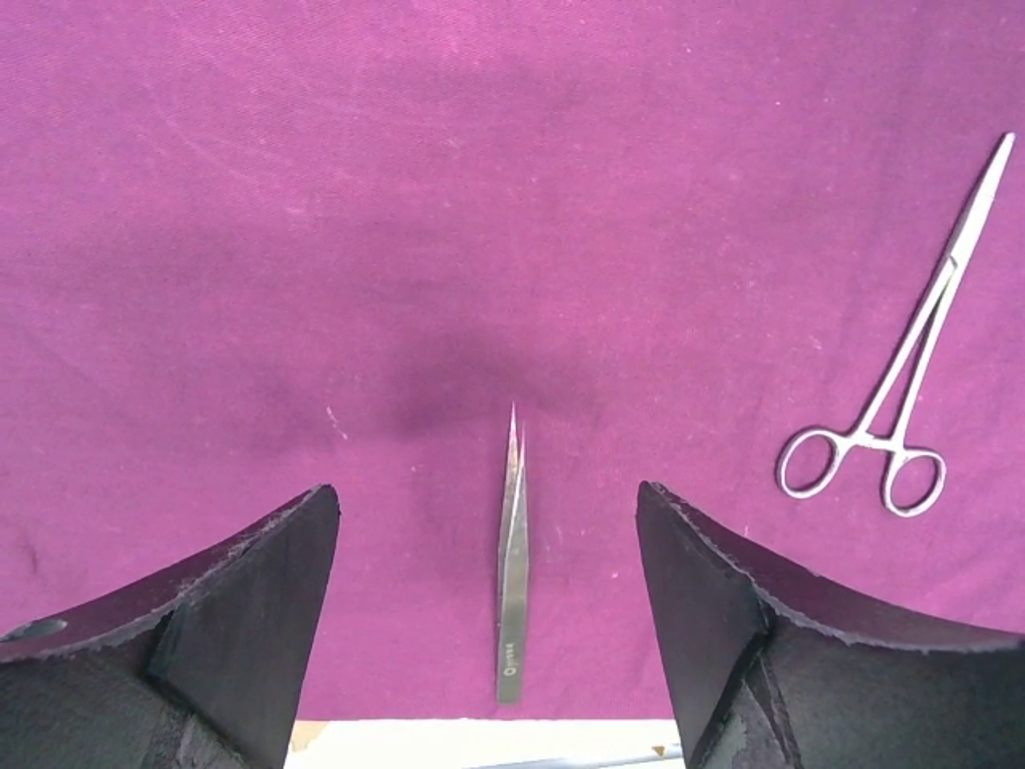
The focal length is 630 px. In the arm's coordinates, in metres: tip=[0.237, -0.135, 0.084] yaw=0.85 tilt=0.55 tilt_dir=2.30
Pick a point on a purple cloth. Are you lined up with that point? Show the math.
Purple cloth: pixel (311, 233)
Spot straight below the gripper: (481, 400)
Gap right in the picture ≈ -0.052 m
Gap up in the picture ≈ 0.057 m
Picture right, in the arm's axes = (cos(yaw), sin(yaw)) = (cos(0.85), sin(0.85)) = (0.660, 0.751)
Picture up, in the arm's axes = (-sin(yaw), cos(yaw)) = (-0.751, 0.660)
Move = gap right × picture right + gap up × picture up = -0.052 × (0.660, 0.751) + 0.057 × (-0.751, 0.660) = (-0.077, -0.001) m
Goal = tip + move = (0.237, -0.135) + (-0.077, -0.001) = (0.160, -0.136) m
Distance to move = √((-0.077)² + (-0.001)²) = 0.077 m
Lined up (within 0.02 m)? 0.077 ≥ 0.02, so no
